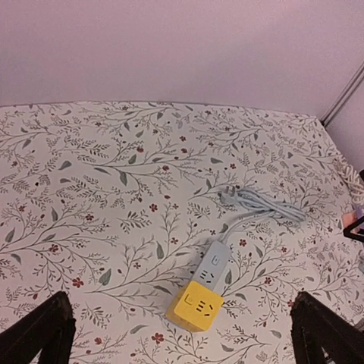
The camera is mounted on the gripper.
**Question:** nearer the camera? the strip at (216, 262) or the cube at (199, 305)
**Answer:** the cube

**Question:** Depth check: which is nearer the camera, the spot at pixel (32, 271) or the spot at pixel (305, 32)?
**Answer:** the spot at pixel (32, 271)

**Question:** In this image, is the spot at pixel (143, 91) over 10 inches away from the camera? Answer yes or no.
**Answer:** yes

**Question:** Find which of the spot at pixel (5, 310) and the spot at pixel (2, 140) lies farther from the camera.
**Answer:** the spot at pixel (2, 140)

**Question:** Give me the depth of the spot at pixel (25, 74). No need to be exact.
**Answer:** roughly 20 inches

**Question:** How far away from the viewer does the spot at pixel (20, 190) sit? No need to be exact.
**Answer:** roughly 18 inches

